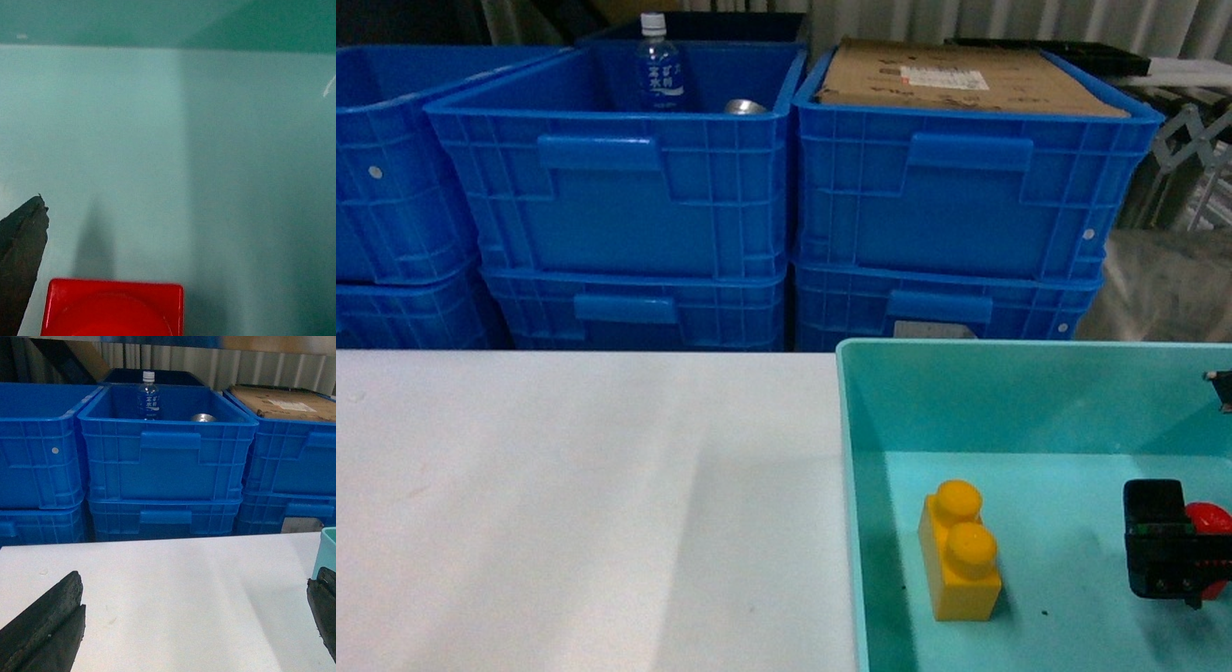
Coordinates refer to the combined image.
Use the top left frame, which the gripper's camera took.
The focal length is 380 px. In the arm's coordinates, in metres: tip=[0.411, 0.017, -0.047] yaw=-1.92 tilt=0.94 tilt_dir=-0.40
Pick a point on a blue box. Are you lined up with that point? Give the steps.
Blue box: at (144, 128)
Going straight down, the gripper lands at: (190, 226)
Error right in the picture ≈ -0.017 m
Error up in the picture ≈ 0.035 m
Picture right, in the arm's axes = (cos(yaw), sin(yaw)) = (cos(-1.92), sin(-1.92)) = (-0.342, -0.940)
Picture up, in the arm's axes = (-sin(yaw), cos(yaw)) = (0.940, -0.342)
Move = error right × picture right + error up × picture up = -0.017 × (-0.342, -0.940) + 0.035 × (0.940, -0.342) = (0.039, 0.004) m
Target = tip + move = (0.411, 0.017) + (0.039, 0.004) = (0.450, 0.021) m
Distance to move = √(0.039² + 0.004²) = 0.039 m
Lined up (within 0.02 m)? 0.039 ≥ 0.02, so no
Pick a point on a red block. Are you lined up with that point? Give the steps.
Red block: at (114, 311)
Going straight down, the gripper lands at: (190, 226)
Error right in the picture ≈ -0.021 m
Error up in the picture ≈ -0.025 m
Picture right, in the arm's axes = (cos(yaw), sin(yaw)) = (cos(-1.92), sin(-1.92)) = (-0.342, -0.940)
Picture up, in the arm's axes = (-sin(yaw), cos(yaw)) = (0.940, -0.342)
Move = error right × picture right + error up × picture up = -0.021 × (-0.342, -0.940) + (-0.025) × (0.940, -0.342) = (-0.016, 0.028) m
Target = tip + move = (0.411, 0.017) + (-0.016, 0.028) = (0.395, 0.045) m
Distance to move = √((-0.016)² + 0.028²) = 0.032 m
Lined up (within 0.02 m)? 0.032 ≥ 0.02, so no
